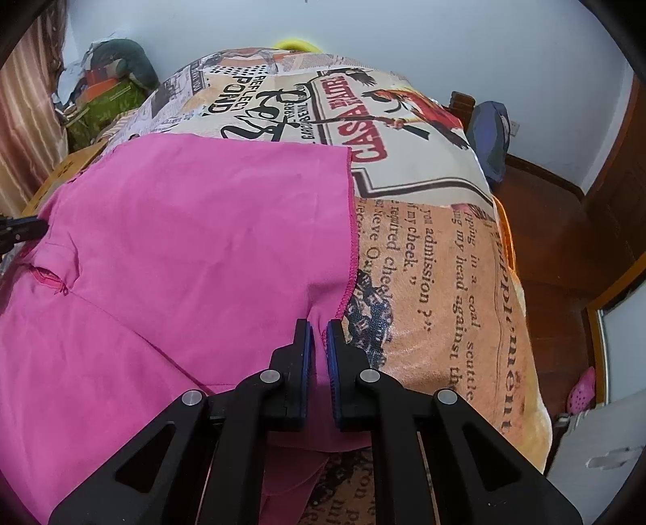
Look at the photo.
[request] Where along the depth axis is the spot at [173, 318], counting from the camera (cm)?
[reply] About 10.4 centimetres
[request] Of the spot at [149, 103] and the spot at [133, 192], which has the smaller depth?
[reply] The spot at [133, 192]
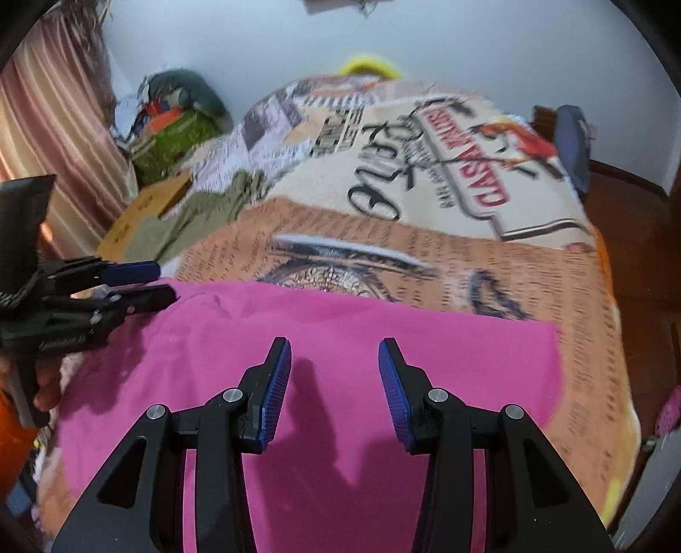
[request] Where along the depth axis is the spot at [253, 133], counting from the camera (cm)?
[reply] About 49.8 centimetres
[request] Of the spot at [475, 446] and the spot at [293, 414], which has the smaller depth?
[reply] The spot at [475, 446]
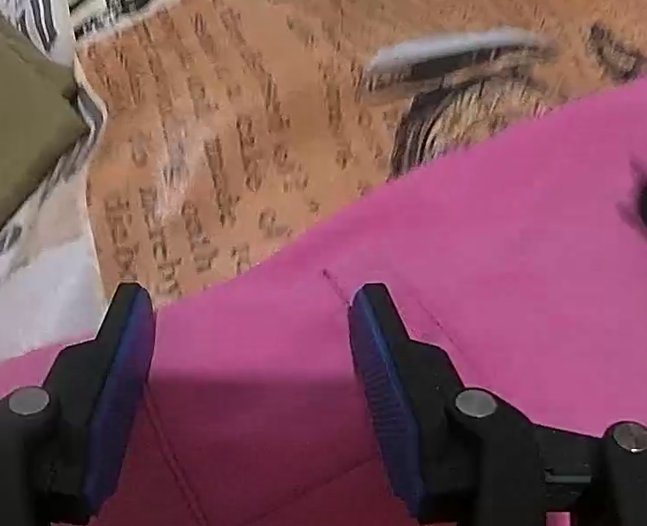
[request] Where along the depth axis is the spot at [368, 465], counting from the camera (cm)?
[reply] About 12.2 centimetres
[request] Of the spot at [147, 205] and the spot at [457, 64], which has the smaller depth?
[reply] The spot at [147, 205]
